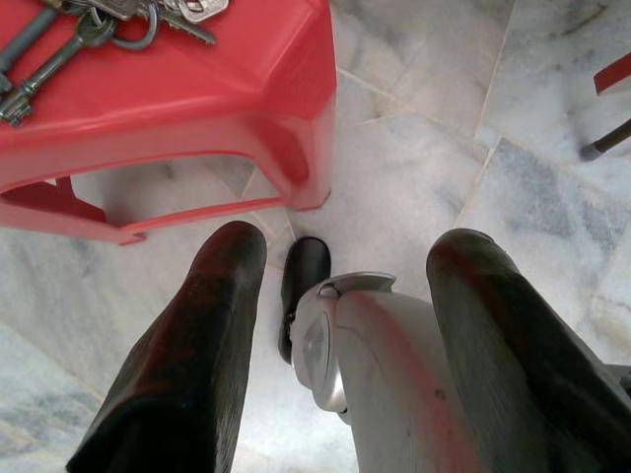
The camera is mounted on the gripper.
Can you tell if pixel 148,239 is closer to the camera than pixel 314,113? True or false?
false
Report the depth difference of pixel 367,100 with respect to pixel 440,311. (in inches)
roughly 20.7 in
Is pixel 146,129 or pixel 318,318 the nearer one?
pixel 146,129
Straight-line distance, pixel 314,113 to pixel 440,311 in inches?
roughly 6.1 in
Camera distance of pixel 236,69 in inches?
roughly 7.1 in
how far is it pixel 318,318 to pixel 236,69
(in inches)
roughly 8.6 in
